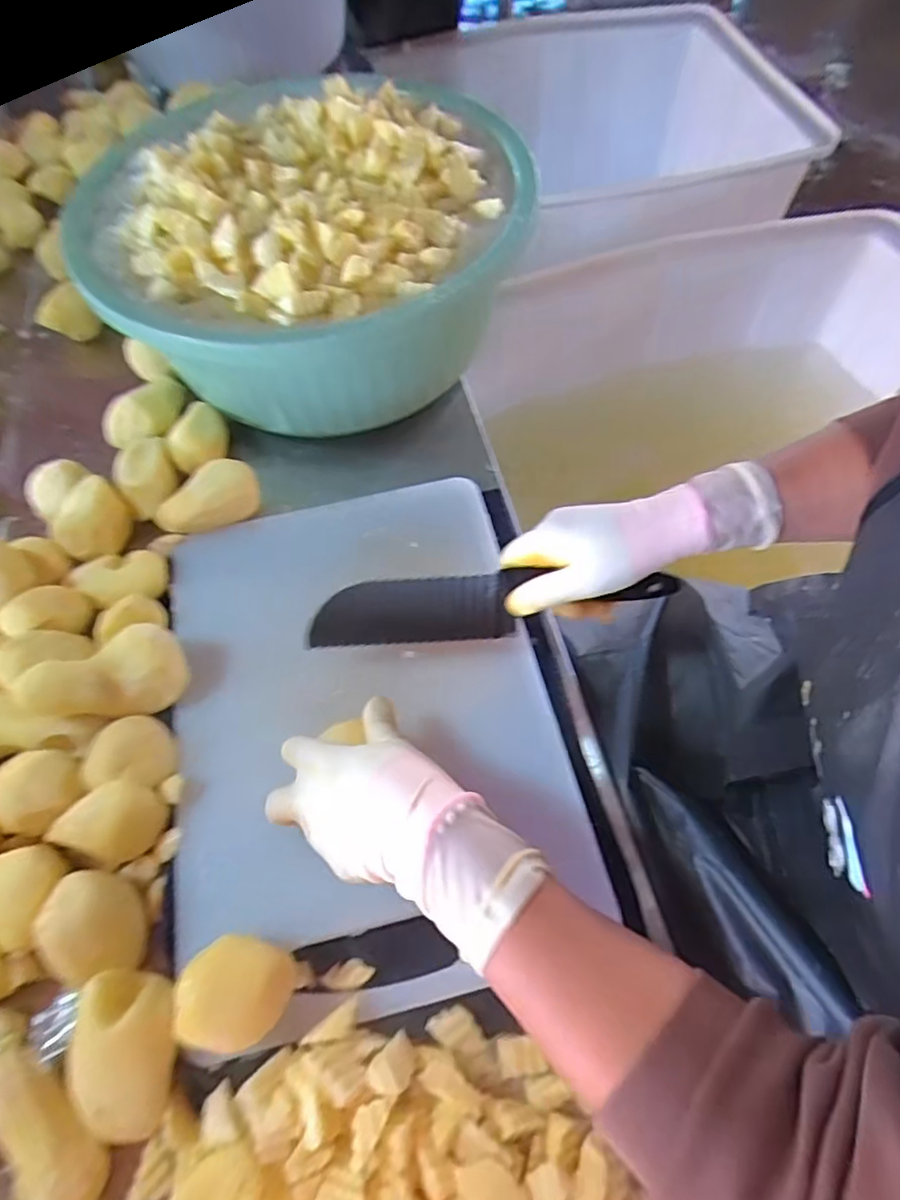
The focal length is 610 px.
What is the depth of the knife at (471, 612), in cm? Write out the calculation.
Edges: (312, 621), (678, 588)
True span parallel to the image plane ≈ 26.6 cm
Span in the image = √((678 - 312)² + (621 - 588)²) = 367 px
Depth = focal length × true span / span in the image = 610 × 26.6 / 367 = 44.2 cm
